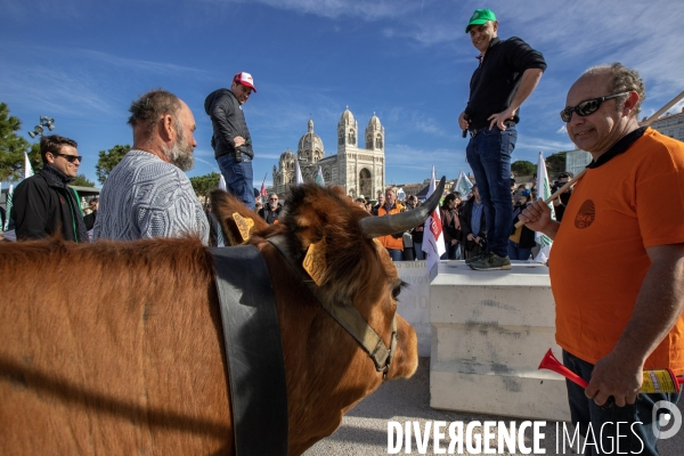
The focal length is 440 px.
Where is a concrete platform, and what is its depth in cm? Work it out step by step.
Pixel: (494, 342)
Edges: (462, 261), (518, 416)
Size in the image = √((518 - 462)² + (416 - 261)²) = 165 px
True size ≈ 91.8 cm
Distance = focal length · true size / size in the image = 440 · 91.8 / 165 = 244.8 cm
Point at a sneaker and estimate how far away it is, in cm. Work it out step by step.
Pixel: (490, 262)
Edges: (466, 263), (510, 261)
Size in the image = √((510 - 466)² + (263 - 261)²) = 44 px
True size ≈ 27.9 cm
Distance = focal length · true size / size in the image = 440 · 27.9 / 44 = 279.0 cm
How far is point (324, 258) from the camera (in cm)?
108.8
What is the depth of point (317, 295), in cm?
111.8
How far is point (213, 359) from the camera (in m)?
0.993
